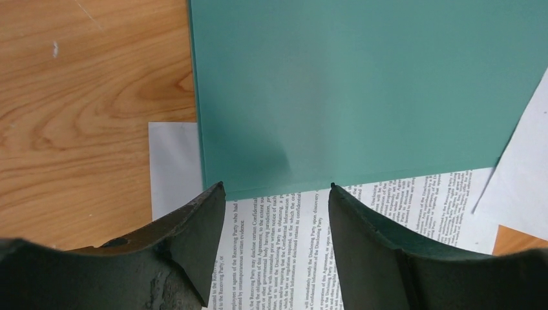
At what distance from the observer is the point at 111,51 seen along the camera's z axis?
0.455 ft

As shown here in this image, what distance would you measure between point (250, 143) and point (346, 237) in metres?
0.084

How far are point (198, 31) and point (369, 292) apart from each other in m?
0.143

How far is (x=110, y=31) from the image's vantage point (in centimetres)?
13.6

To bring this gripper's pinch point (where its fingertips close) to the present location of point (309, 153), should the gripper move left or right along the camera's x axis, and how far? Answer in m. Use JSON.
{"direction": "right", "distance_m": 0.022}

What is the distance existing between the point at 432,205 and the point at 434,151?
1.81 inches

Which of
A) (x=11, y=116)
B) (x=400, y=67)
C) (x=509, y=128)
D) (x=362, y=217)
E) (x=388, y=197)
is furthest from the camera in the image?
(x=509, y=128)

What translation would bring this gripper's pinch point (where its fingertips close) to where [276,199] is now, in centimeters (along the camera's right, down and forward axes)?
(0.0, 1.0, 3.5)

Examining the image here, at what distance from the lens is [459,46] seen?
0.650ft

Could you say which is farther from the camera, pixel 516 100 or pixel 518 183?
pixel 518 183

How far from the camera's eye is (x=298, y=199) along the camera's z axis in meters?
0.189

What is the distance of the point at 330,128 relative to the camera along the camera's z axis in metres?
0.183

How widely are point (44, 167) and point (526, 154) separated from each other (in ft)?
1.171

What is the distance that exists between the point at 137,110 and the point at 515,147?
296mm

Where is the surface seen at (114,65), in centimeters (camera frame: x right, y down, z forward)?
(-8.3, -4.7, 14.0)

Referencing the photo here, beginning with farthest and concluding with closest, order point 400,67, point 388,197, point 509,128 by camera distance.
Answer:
point 509,128 > point 388,197 > point 400,67

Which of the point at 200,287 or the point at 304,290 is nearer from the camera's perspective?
the point at 200,287

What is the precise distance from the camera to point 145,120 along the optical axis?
0.150 meters

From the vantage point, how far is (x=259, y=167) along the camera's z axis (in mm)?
175

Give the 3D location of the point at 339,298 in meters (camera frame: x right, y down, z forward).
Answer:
(0.048, 0.111, 0.220)

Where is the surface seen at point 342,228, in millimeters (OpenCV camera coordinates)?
(26, 30, 117)

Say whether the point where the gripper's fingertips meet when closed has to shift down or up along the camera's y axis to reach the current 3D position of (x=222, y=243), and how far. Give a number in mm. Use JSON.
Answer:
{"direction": "down", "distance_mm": 38}

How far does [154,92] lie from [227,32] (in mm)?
51

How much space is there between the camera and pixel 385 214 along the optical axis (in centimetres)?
21.4

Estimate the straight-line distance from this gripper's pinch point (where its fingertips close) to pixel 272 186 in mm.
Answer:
31

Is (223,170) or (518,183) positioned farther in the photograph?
(518,183)

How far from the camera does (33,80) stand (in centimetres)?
13.2
